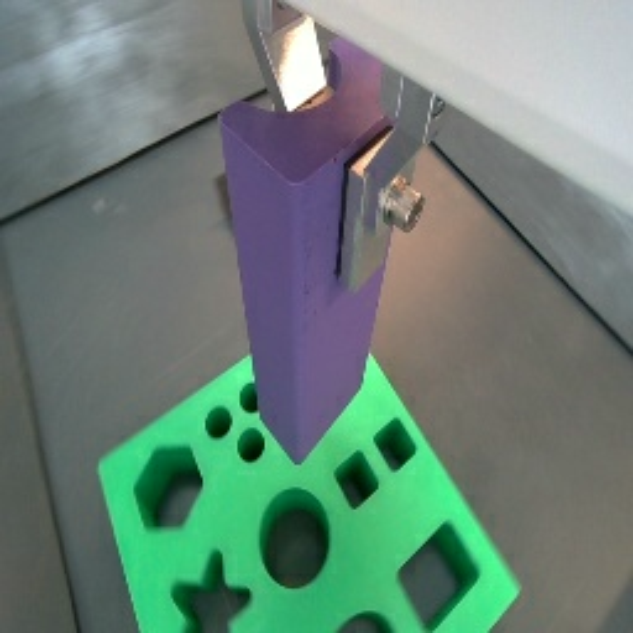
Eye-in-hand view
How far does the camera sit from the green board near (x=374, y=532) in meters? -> 0.284 m.
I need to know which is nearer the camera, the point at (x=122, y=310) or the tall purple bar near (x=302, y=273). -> I'd say the tall purple bar near (x=302, y=273).
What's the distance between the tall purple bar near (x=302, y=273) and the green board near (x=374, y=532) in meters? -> Just about 0.207 m.
